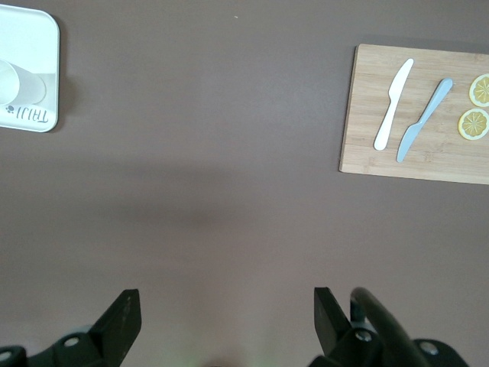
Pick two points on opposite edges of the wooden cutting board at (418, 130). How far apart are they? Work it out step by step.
True size ≈ 23.9 cm
Edge pixels: (414, 177), (425, 50)
Size in the image = √((425 − 414)² + (177 − 50)²) = 127 px
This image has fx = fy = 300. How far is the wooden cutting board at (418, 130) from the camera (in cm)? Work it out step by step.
Depth = focal length × true size ÷ size in the image = 300 × 23.9 ÷ 127 = 56.5 cm
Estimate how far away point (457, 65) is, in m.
0.549
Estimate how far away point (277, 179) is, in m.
0.601
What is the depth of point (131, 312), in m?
0.138
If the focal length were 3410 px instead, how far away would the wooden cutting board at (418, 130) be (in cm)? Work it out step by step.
Depth = focal length × true size ÷ size in the image = 3410 × 23.9 ÷ 127 = 641.7 cm
